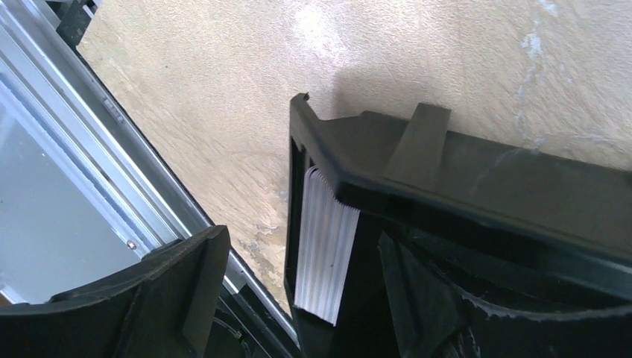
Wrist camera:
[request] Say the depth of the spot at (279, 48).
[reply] 15.7 centimetres.
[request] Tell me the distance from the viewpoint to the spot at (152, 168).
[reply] 24.7 centimetres.
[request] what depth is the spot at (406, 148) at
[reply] 10.5 centimetres.
